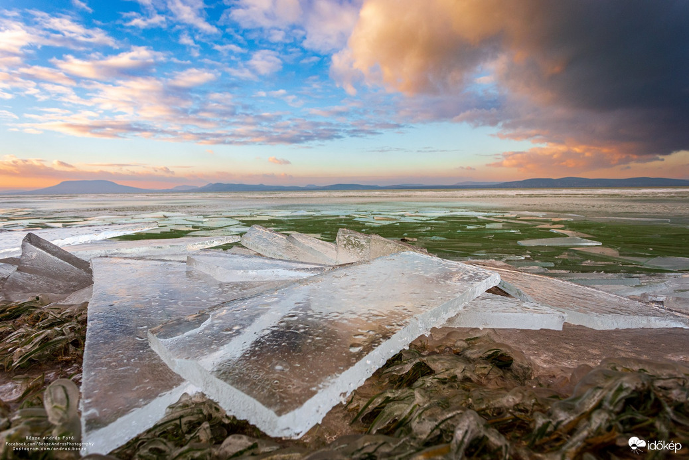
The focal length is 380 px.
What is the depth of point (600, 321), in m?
0.865
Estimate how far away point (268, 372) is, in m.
0.566
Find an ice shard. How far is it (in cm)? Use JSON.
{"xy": [314, 337], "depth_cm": 65.0}
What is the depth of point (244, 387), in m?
0.534
